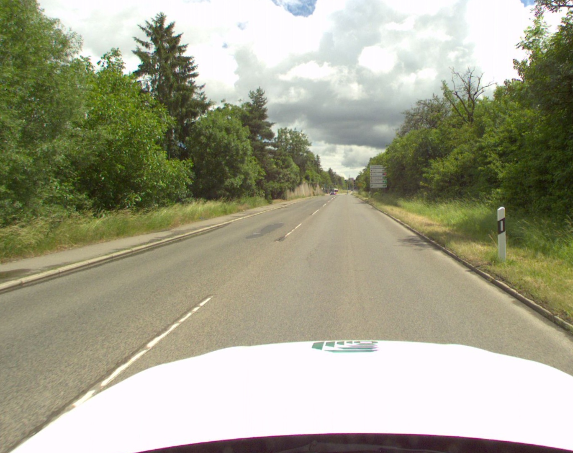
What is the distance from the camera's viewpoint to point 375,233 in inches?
544

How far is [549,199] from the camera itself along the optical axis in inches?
442

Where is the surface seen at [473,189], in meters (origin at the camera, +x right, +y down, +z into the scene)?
(10.64, -2.03, 21.70)

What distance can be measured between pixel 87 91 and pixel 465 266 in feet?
37.4

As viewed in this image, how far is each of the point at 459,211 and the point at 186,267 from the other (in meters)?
12.1

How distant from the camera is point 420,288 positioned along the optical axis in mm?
6165

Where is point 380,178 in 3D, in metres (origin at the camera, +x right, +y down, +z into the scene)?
(14.29, -7.04, 59.13)

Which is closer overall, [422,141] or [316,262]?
[316,262]

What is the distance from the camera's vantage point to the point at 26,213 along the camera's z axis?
12.9m

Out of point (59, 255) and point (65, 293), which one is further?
point (59, 255)

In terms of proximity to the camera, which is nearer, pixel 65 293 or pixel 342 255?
pixel 65 293

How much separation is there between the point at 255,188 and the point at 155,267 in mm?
32768

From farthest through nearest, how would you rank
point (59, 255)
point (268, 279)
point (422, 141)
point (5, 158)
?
point (422, 141) → point (59, 255) → point (5, 158) → point (268, 279)

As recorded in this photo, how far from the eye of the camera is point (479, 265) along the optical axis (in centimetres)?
711

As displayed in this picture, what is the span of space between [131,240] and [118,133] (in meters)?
4.56

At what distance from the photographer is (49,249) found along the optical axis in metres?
12.7

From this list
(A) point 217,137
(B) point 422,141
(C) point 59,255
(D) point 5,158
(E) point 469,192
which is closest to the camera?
(D) point 5,158

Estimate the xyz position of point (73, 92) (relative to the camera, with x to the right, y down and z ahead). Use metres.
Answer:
(-6.15, -3.94, 12.58)

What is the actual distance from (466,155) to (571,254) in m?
19.1

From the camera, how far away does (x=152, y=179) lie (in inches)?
773

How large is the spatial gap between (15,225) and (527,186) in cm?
1616

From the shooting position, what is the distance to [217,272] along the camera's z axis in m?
7.95

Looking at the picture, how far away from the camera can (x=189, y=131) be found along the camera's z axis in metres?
33.3
